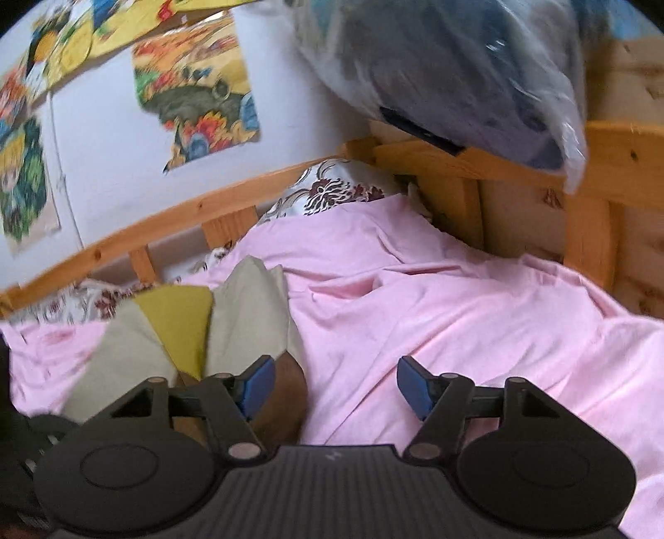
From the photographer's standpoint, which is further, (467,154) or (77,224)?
(77,224)

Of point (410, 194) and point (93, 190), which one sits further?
point (93, 190)

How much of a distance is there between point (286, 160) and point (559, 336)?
635 millimetres

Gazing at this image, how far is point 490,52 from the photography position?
0.107m

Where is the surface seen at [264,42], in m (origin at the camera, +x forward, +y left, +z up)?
(0.523, 0.164, 0.557)

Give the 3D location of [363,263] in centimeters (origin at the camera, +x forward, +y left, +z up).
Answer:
(34.3, -3.1, 2.6)

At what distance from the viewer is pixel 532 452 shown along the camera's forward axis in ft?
0.155

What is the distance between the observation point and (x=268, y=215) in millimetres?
530

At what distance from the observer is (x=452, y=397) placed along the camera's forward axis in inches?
3.10

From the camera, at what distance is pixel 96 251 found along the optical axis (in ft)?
1.786

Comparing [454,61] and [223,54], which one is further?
[223,54]

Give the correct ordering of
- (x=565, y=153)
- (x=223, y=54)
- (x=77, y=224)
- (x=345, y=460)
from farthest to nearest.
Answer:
(x=77, y=224)
(x=223, y=54)
(x=565, y=153)
(x=345, y=460)

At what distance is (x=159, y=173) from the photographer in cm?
58.7

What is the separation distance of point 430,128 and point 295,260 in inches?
8.69

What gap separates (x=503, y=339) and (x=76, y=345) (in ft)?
2.240

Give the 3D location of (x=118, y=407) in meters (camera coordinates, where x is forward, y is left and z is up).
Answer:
(0.067, 0.062, -0.034)

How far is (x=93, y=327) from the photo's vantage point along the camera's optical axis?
19.17 inches

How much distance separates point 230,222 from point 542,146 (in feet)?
1.886

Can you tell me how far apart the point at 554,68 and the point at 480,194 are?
243 mm

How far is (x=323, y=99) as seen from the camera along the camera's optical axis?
60.3cm

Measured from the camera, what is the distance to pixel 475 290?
22.2 centimetres

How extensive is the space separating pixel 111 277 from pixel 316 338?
1.984ft

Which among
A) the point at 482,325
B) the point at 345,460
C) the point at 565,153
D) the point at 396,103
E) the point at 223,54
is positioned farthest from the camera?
the point at 223,54
